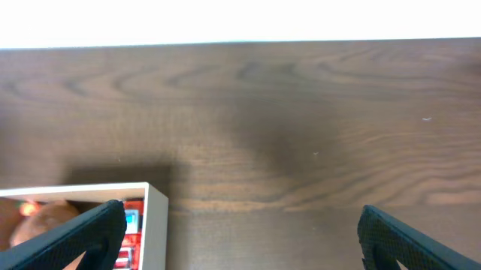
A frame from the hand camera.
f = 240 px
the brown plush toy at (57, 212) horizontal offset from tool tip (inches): left 9.0
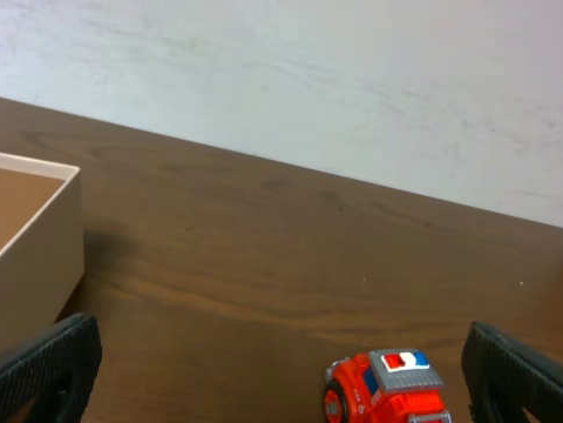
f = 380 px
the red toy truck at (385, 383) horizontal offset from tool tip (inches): right 2.5
